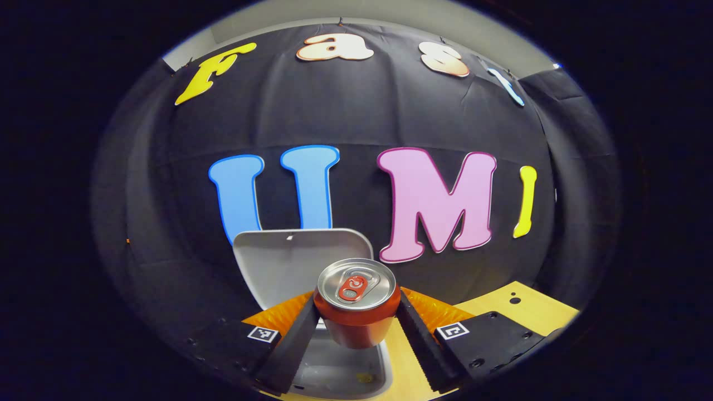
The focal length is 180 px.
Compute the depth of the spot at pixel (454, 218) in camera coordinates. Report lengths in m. 0.419 meters.
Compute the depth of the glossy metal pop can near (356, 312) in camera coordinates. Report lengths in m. 0.095 meters.
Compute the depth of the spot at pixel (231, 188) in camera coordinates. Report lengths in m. 0.355 meters.
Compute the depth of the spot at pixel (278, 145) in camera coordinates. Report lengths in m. 0.356 meters.
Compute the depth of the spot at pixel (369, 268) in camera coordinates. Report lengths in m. 0.121 meters.
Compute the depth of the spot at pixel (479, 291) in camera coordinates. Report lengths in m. 0.508 meters.
